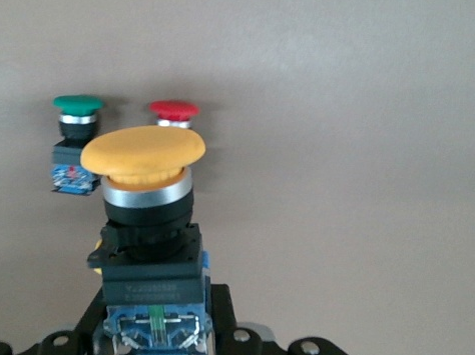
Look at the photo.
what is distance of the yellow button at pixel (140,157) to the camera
12.1 centimeters.
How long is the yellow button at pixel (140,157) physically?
4.1 centimeters.
